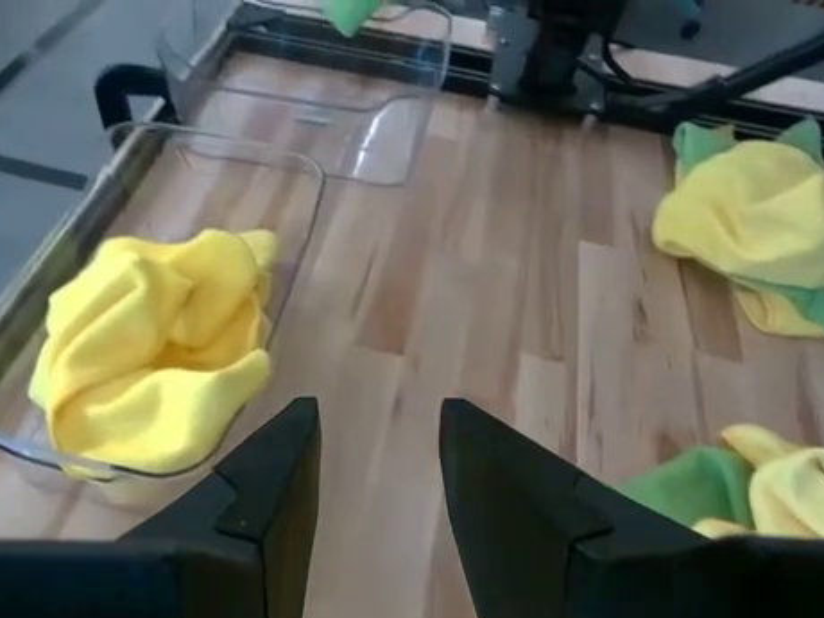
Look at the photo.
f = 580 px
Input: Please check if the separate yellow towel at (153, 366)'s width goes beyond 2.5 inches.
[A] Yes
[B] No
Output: A
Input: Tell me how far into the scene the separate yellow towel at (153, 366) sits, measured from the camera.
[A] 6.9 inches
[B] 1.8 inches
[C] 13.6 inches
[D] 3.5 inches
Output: C
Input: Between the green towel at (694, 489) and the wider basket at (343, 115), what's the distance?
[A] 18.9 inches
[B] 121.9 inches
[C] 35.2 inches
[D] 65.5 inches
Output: A
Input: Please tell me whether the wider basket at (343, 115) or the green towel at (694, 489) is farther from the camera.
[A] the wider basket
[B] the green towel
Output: A
